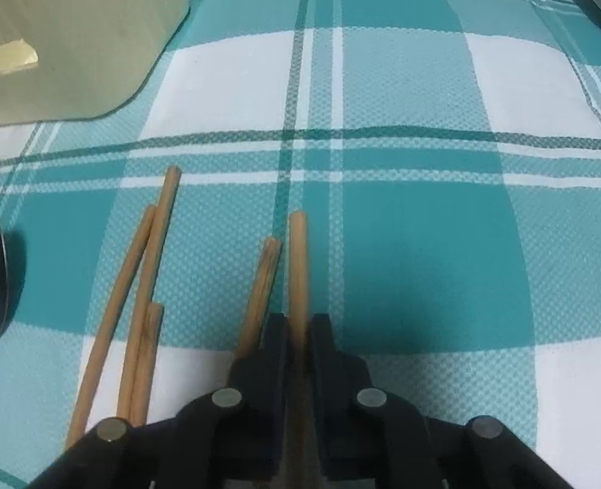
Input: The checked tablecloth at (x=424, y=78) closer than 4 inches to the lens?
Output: No
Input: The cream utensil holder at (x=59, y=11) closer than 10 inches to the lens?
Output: Yes
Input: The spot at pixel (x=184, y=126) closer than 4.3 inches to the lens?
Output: No
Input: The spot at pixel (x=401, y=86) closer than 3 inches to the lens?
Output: No
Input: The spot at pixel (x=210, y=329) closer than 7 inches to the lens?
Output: Yes
